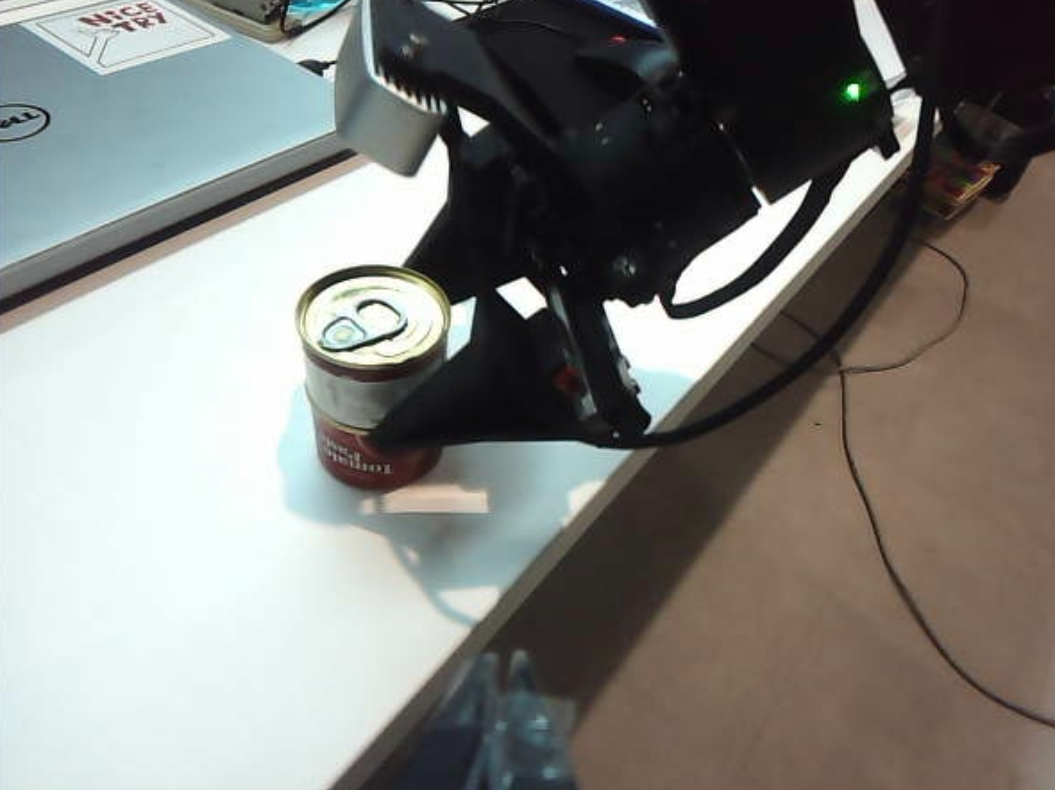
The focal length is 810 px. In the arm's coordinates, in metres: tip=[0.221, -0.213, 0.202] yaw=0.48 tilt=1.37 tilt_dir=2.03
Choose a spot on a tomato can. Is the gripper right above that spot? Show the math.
Tomato can: at (371, 349)
Where the gripper would land: below the picture
Gap right in the picture ≈ -0.057 m
Gap up in the picture ≈ 0.170 m
Picture right, in the arm's axes = (cos(yaw), sin(yaw)) = (cos(0.48), sin(0.48)) = (0.887, 0.462)
Picture up, in the arm's axes = (-sin(yaw), cos(yaw)) = (-0.462, 0.887)
Move = gap right * picture right + gap up * picture up = -0.057 * (0.887, 0.462) + 0.170 * (-0.462, 0.887) = (-0.129, 0.124) m
New position = tip + move = (0.221, -0.213) + (-0.129, 0.124) = (0.092, -0.089) m
Distance to move = sqrt((-0.129)^2 + 0.124^2) = 0.179 m
Lined up (within 0.02 m)? 0.179 >= 0.02, so no
